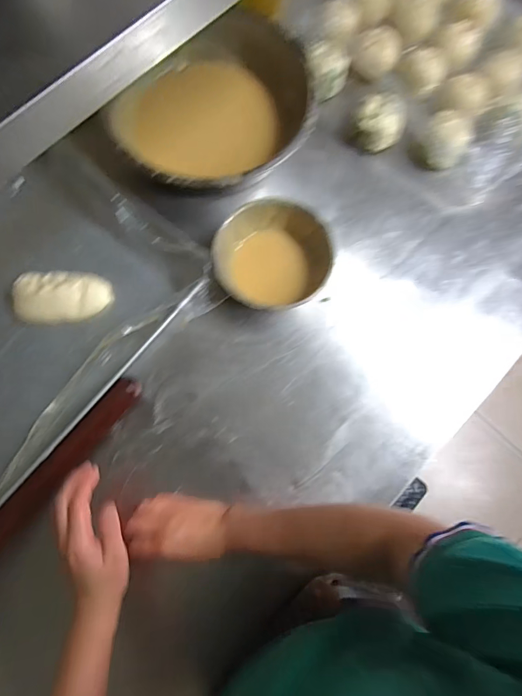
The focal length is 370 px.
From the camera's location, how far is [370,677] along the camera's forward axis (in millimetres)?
219

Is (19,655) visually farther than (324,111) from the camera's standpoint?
No

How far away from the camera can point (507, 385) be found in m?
1.518

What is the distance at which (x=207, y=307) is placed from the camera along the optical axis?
1.770ft

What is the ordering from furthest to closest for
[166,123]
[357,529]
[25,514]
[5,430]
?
[166,123] > [5,430] > [25,514] > [357,529]

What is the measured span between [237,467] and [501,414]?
147.5 centimetres

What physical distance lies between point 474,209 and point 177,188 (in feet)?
1.598

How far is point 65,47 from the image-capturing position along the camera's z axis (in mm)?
365

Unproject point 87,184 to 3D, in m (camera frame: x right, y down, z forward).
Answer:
(-0.270, -0.252, 0.592)

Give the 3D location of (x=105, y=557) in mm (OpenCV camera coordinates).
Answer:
(-166, 224, 385)

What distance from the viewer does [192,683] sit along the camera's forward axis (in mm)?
553

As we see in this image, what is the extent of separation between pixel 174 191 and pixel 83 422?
0.349 metres

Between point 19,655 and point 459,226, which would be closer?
point 19,655

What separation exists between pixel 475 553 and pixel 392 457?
276 mm

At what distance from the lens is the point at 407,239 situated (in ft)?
2.028

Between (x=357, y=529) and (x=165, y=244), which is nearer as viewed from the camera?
(x=357, y=529)

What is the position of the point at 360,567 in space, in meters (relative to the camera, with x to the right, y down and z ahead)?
(0.095, 0.210, 0.347)

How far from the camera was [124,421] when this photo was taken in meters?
0.531

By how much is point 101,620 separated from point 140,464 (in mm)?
189

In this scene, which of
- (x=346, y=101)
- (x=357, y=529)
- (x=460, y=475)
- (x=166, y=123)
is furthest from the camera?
(x=460, y=475)

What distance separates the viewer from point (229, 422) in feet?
1.759

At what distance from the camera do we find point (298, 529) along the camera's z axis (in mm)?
395

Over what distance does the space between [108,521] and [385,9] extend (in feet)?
3.185
